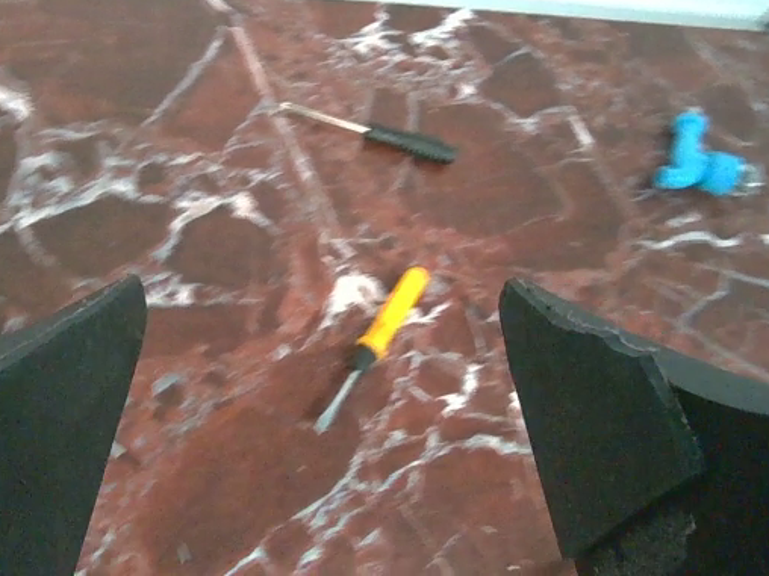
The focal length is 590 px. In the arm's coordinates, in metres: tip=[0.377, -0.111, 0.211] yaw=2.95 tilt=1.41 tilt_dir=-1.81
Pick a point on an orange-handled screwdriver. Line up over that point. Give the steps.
Orange-handled screwdriver: at (383, 312)
Where the gripper would land: (213, 435)
Error right in the image ≈ 0.102 m
Error up in the image ≈ 0.079 m
Image right, in the arm's axes = (cos(yaw), sin(yaw)) = (cos(2.95), sin(2.95)) = (-0.982, 0.190)
Image up, in the arm's axes = (-sin(yaw), cos(yaw)) = (-0.190, -0.982)
Move = error right · image right + error up · image up = 0.102 · (-0.982, 0.190) + 0.079 · (-0.190, -0.982) = (-0.115, -0.058) m
New position = tip + move = (0.377, -0.111) + (-0.115, -0.058) = (0.262, -0.169) m
Distance to move = √((-0.115)² + (-0.058)²) = 0.129 m
Lined up before the move (within 0.02 m)? 0.129 ≥ 0.02, so no
